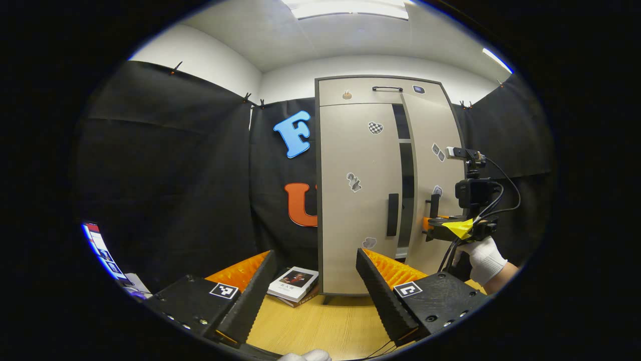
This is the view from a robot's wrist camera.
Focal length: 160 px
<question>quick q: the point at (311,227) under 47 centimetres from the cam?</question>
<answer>No</answer>
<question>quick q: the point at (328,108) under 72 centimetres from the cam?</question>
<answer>Yes</answer>
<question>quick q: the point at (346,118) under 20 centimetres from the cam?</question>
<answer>No</answer>
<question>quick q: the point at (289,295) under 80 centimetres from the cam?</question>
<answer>Yes</answer>
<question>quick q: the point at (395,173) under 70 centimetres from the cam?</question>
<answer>Yes</answer>
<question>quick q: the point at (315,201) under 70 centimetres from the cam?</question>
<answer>No</answer>
